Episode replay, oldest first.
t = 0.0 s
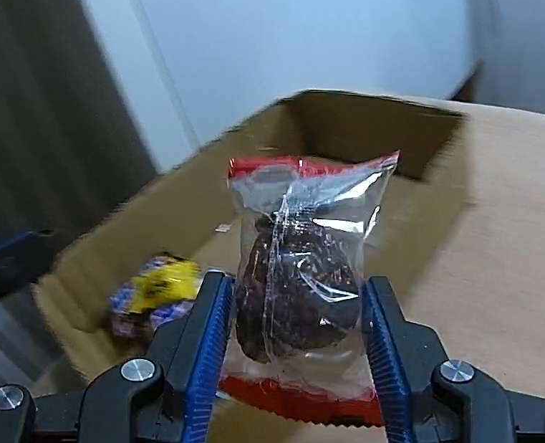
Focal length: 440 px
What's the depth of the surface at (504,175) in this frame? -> about 11.6 in
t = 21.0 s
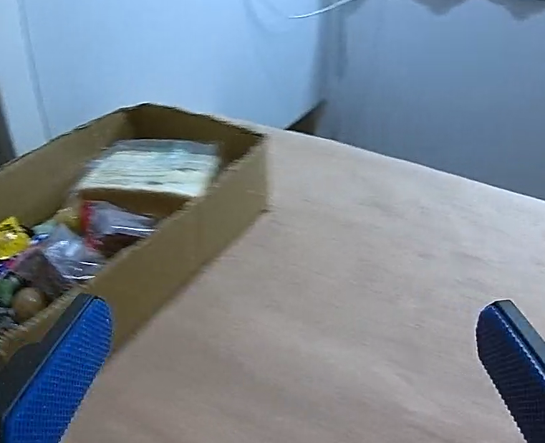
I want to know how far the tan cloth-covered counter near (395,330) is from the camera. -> about 10.5 in
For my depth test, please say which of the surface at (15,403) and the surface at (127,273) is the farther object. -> the surface at (127,273)
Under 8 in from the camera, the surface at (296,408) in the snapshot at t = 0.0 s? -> yes
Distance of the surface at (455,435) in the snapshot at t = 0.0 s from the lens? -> about 2.6 in
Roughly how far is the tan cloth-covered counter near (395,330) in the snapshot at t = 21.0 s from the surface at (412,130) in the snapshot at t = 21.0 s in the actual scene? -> about 25.7 in
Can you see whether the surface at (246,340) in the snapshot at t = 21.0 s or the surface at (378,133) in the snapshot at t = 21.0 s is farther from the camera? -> the surface at (378,133) in the snapshot at t = 21.0 s
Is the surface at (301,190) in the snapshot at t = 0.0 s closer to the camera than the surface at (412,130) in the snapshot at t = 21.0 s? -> yes
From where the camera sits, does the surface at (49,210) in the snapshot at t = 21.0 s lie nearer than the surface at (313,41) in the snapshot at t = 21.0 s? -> yes
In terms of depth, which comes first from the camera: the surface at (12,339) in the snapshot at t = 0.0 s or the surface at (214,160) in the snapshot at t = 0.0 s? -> the surface at (214,160) in the snapshot at t = 0.0 s
